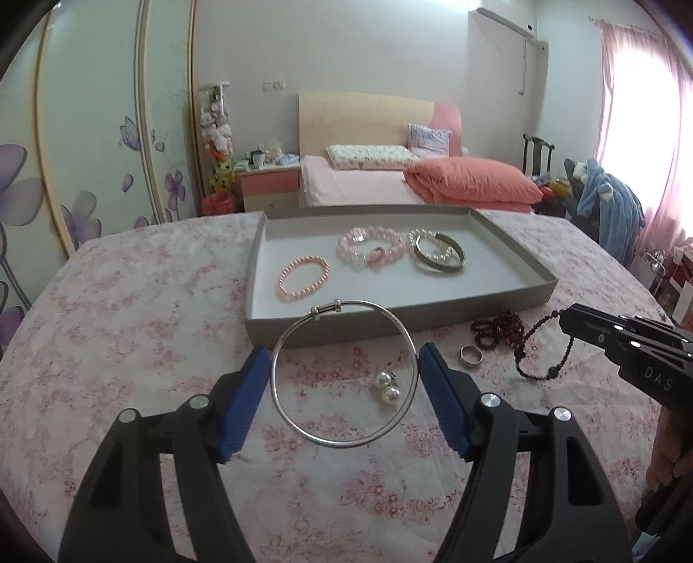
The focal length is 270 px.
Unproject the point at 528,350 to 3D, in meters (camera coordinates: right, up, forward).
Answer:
(0.170, -0.065, 0.203)

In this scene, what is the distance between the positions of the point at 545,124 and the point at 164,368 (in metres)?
3.495

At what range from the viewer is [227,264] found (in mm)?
295

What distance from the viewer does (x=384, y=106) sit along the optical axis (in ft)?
6.118

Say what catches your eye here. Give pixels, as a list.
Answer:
- black bead bracelet (550, 375)
- dark red bead bracelet (499, 331)
- metal bangle (438, 257)
- grey tray (390, 329)
- silver ring (471, 356)
- thin silver bangle (342, 445)

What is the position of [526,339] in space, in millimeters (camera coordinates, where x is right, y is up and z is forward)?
(171, -55, 208)

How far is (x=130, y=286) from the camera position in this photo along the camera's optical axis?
0.833 feet

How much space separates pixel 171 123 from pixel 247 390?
1.971 m

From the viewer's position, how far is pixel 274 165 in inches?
70.68

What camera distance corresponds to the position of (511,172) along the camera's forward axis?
3.923ft

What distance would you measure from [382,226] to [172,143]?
1761 millimetres

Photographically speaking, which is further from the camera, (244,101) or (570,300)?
(244,101)

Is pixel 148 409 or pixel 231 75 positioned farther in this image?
pixel 231 75

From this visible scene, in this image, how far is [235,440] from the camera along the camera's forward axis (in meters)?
0.069

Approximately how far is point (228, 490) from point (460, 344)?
0.685 ft

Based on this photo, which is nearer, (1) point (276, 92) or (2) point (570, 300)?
(2) point (570, 300)

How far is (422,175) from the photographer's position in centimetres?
138.1

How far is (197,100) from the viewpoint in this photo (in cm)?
148.9
